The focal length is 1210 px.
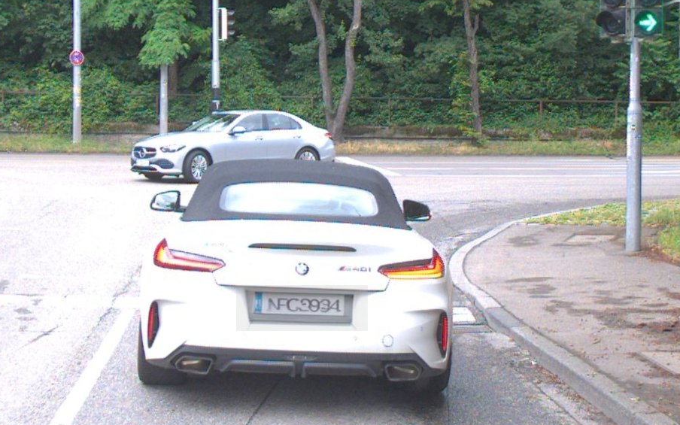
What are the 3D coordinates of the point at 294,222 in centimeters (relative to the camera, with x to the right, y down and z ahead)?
(-26, 5, 693)

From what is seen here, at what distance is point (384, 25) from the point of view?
39.3 m

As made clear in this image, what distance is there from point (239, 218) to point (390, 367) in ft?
4.11

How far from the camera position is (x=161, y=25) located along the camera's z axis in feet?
124

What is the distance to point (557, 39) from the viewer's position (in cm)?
3892

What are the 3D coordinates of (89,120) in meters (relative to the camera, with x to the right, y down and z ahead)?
(-8.01, -2.78, 38.55)

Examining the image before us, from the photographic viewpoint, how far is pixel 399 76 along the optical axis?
3963 centimetres

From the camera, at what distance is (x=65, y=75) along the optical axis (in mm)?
40178

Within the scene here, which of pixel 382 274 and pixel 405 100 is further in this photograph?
pixel 405 100

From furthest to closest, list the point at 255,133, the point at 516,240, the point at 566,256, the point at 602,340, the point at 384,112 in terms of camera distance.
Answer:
the point at 384,112 > the point at 255,133 > the point at 516,240 > the point at 566,256 > the point at 602,340

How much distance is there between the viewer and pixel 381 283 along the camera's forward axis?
21.3 feet

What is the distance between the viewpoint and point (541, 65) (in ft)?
131

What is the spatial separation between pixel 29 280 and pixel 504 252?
5628 millimetres

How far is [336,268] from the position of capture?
647cm

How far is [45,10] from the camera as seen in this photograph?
40.1 metres

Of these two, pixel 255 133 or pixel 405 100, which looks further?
pixel 405 100

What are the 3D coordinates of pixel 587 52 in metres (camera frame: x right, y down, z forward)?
(8.23, -5.08, 40.55)

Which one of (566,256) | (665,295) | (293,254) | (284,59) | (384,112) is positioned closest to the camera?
(293,254)

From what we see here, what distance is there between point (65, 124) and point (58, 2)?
4.83 metres

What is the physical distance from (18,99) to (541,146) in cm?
1683

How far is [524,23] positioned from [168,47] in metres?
11.7

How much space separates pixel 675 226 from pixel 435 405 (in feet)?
29.7

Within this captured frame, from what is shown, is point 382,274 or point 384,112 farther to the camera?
point 384,112
